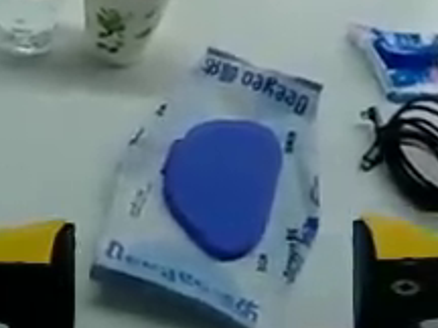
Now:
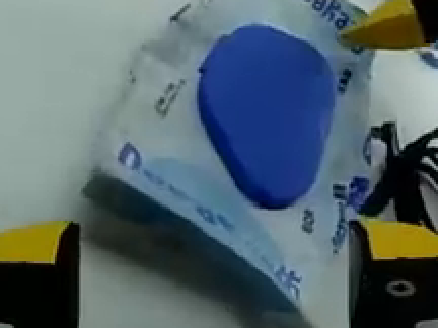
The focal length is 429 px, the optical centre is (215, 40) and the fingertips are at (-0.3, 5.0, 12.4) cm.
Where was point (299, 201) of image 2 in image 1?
[253, 249]
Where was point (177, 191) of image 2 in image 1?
[152, 265]
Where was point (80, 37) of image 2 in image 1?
[61, 159]
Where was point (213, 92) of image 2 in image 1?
[174, 186]
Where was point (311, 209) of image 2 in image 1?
[264, 253]
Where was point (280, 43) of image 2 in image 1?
[227, 130]
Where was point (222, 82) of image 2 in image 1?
[180, 176]
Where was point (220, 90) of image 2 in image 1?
[179, 183]
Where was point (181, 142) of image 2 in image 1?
[153, 229]
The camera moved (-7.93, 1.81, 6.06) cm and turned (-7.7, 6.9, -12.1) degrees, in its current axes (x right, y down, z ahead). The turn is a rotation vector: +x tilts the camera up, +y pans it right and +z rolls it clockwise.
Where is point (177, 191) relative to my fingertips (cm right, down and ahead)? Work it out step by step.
Match in image 1: (152, 265)
Lens distortion: too large to triangulate
Depth by eye ≈ 13.7 cm
Right of the camera ≈ -1.3 cm
Down from the camera ≈ 5.1 cm
From the fingertips = (right, down, depth) − fingertips = (-1.3, 5.1, 13.7) − (-0.3, 5.0, 12.4) = (-1.0, 0.1, 1.3) cm
If I closed now, would that point be between the fingertips? maybe
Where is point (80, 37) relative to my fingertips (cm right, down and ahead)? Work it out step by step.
Match in image 1: (61, 159)
Lens distortion: too large to triangulate
Depth by eye ≈ 18.1 cm
Right of the camera ≈ -5.9 cm
Down from the camera ≈ -0.1 cm
From the fingertips = (right, down, depth) − fingertips = (-5.9, -0.1, 18.1) − (-0.3, 5.0, 12.4) = (-5.6, -5.1, 5.7) cm
If I closed now, would that point be between the fingertips? no
